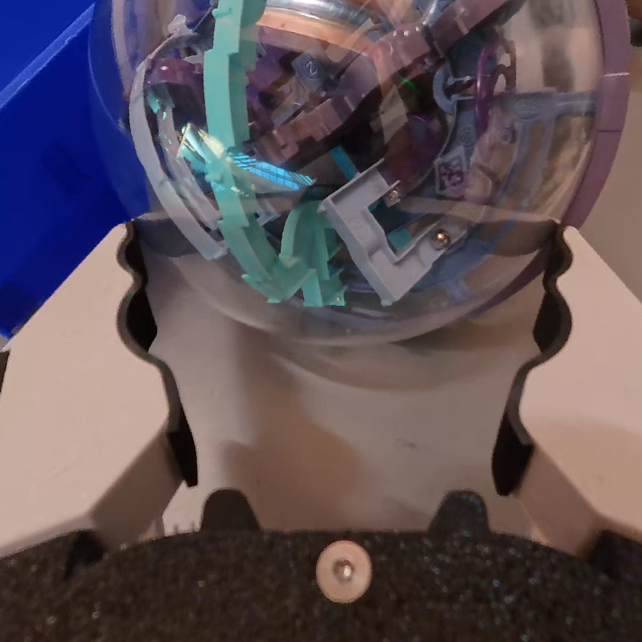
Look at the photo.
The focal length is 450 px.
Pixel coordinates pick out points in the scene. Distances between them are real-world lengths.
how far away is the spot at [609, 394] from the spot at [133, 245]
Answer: Approx. 112 mm.
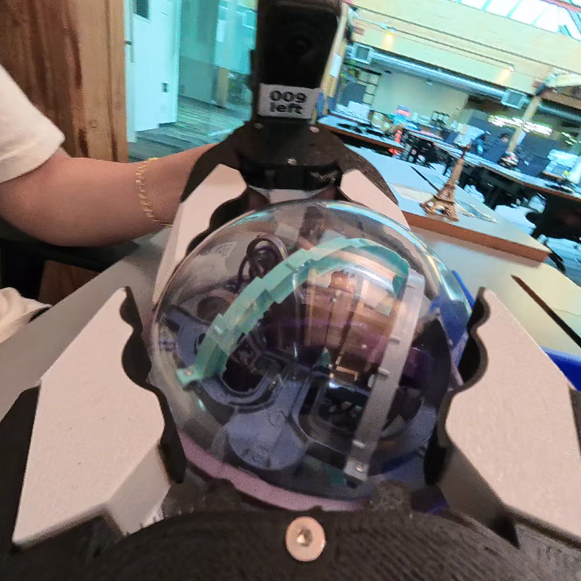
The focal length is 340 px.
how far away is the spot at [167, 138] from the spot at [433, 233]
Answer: Approx. 4578 mm.
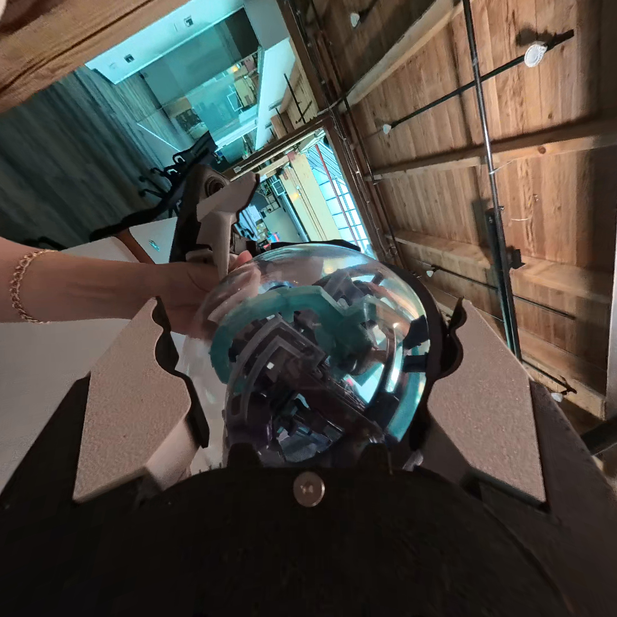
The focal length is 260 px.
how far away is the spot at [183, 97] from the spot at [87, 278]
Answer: Approx. 5879 mm.
